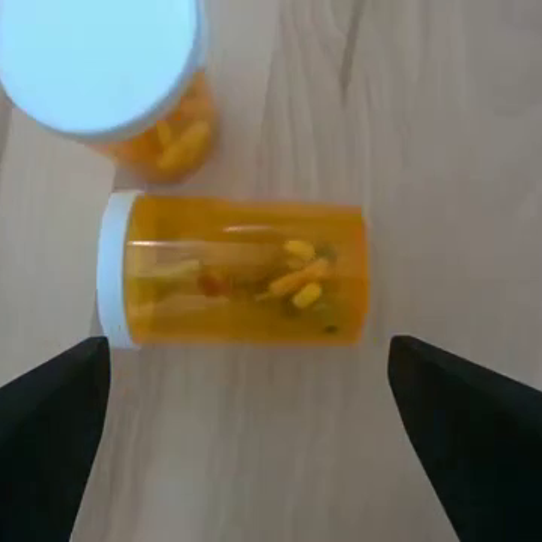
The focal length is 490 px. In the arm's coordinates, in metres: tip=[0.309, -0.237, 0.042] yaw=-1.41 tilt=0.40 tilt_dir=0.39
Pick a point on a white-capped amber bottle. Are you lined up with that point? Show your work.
White-capped amber bottle: at (226, 271)
Where the gripper would land: (254, 350)
Error right in the image: about -0.007 m
Error up in the image: about 0.020 m
Image right, in the arm's axes = (cos(yaw), sin(yaw)) = (cos(-1.41), sin(-1.41)) = (0.160, -0.987)
Image up, in the arm's axes = (-sin(yaw), cos(yaw)) = (0.987, 0.160)
Move = error right * image right + error up * image up = -0.007 * (0.160, -0.987) + 0.020 * (0.987, 0.160) = (0.019, 0.010) m
Goal = tip + move = (0.309, -0.237) + (0.019, 0.010) = (0.328, -0.227) m
Distance to move = sqrt(0.019^2 + 0.010^2) = 0.021 m
Lined up (within 0.02 m)? 0.021 >= 0.02, so no
